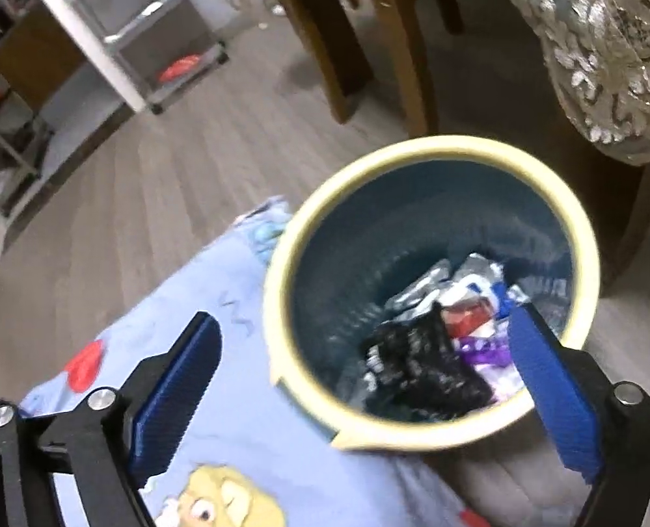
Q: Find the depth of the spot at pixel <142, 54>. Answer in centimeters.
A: 123.0
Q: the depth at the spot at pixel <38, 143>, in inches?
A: 73.1
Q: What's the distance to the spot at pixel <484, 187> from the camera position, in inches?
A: 13.7
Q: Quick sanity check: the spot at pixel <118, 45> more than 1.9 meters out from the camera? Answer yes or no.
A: No
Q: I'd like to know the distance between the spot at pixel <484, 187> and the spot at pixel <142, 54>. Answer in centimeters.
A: 139.8
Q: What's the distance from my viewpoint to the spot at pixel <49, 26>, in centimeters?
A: 217.1
